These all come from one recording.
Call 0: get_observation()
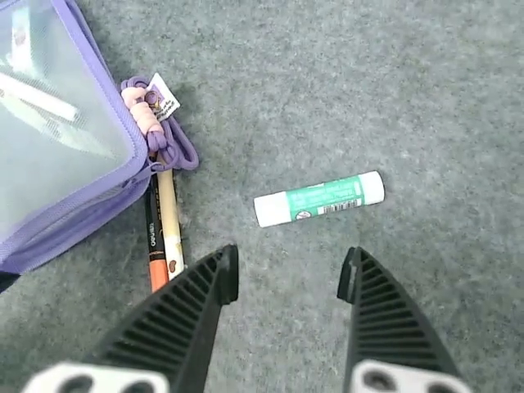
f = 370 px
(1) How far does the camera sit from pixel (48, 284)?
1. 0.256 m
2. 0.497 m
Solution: 1.
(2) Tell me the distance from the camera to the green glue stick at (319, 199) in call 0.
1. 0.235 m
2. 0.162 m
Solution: 1.
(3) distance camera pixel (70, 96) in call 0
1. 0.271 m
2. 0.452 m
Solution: 1.
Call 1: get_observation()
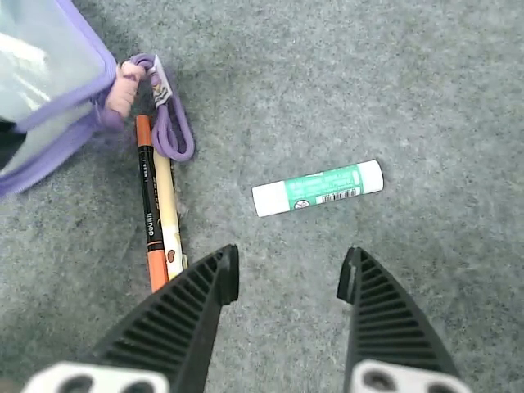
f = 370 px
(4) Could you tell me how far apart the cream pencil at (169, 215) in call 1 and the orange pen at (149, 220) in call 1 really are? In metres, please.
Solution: 0.014 m
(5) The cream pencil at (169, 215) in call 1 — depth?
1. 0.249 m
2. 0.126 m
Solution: 1.
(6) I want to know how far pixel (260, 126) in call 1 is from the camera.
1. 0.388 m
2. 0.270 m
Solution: 2.
